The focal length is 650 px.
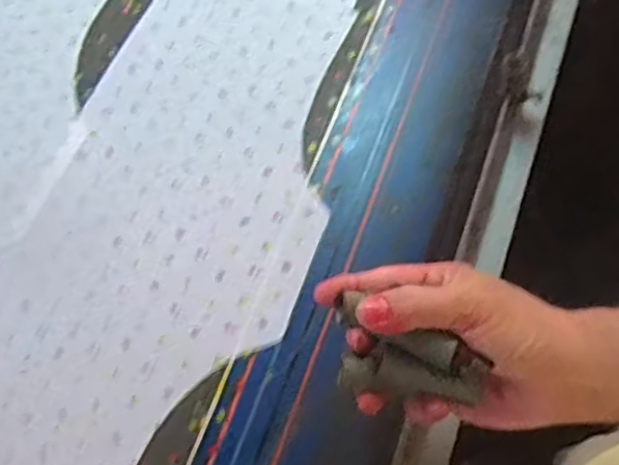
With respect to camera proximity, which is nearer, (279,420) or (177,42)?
(279,420)

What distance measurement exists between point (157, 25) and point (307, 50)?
16.1cm

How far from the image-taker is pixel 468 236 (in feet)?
1.84

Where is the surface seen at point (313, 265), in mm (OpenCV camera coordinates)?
(5, 27, 565)

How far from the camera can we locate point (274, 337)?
0.55m

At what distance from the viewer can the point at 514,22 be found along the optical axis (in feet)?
1.95

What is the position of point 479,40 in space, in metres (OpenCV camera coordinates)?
(0.164, -0.185, 0.598)

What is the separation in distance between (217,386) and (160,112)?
263 millimetres

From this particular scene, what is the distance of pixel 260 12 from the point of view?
652 mm

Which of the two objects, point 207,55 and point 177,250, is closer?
point 177,250

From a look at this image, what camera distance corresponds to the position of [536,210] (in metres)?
1.49

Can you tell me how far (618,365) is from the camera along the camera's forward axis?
34.5cm

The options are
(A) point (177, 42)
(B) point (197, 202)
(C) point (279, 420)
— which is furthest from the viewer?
(A) point (177, 42)

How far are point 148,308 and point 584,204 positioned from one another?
3.888 ft

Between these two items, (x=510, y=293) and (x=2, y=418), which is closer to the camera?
(x=510, y=293)

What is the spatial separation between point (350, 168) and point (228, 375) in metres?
0.20

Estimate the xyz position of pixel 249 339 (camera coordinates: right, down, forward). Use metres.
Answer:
(-0.047, 0.087, 0.552)

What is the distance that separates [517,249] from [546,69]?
989 millimetres

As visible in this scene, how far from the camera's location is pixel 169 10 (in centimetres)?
67.3

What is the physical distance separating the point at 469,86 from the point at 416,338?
30.6cm

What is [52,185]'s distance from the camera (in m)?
0.63

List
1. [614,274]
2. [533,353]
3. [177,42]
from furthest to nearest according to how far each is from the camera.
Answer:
[614,274] → [177,42] → [533,353]

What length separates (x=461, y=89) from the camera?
23.10 inches
